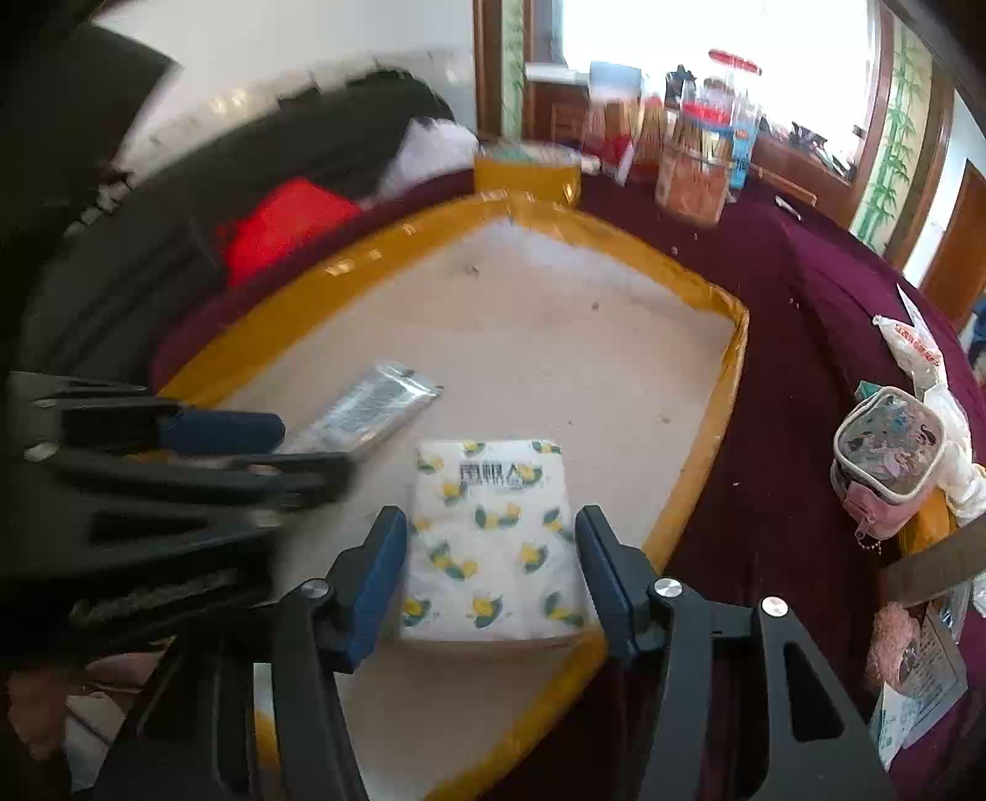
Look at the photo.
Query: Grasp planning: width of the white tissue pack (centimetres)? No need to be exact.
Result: I'd put it at 5 cm.
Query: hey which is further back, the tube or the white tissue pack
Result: Looks like the tube.
